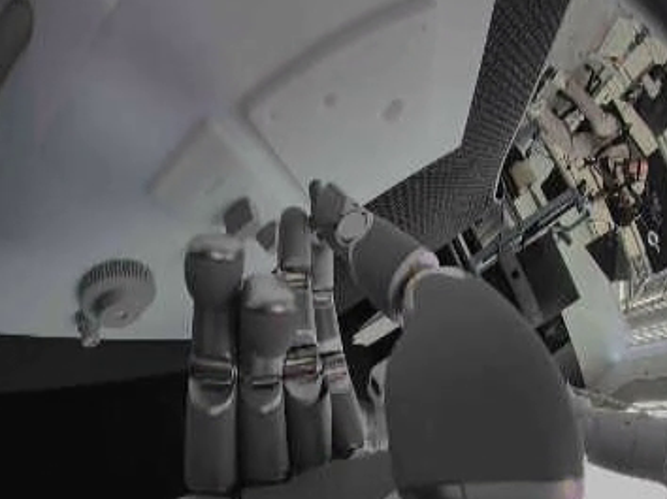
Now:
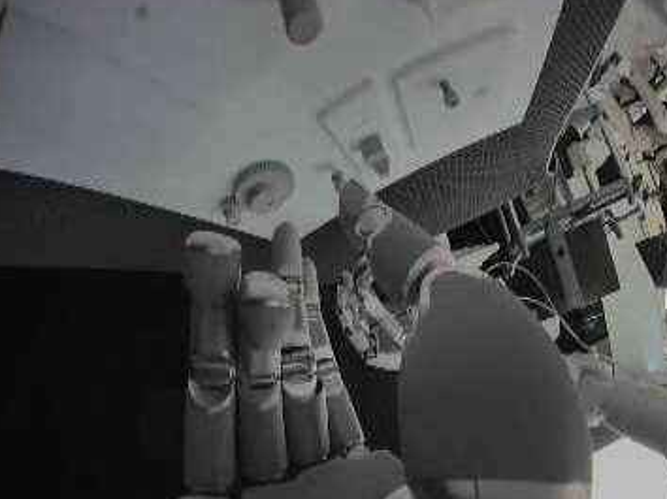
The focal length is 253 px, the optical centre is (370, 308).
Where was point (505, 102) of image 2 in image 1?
[436, 123]
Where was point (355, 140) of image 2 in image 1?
[216, 211]
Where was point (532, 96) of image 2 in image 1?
[471, 109]
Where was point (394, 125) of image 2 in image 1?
[266, 179]
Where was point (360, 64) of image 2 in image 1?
[179, 99]
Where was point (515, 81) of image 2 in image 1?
[445, 88]
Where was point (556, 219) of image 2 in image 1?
[507, 242]
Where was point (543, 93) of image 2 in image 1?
[485, 102]
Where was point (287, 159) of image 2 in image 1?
[133, 253]
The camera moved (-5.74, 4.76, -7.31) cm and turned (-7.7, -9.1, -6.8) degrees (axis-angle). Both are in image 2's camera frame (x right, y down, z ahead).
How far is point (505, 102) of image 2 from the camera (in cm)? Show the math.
Same point in image 1: (436, 123)
Lens distortion: too large to triangulate
Estimated depth: about 24.0 cm
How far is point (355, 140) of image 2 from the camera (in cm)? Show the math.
Same point in image 1: (216, 211)
Lens distortion: too large to triangulate
Estimated depth: about 22.6 cm
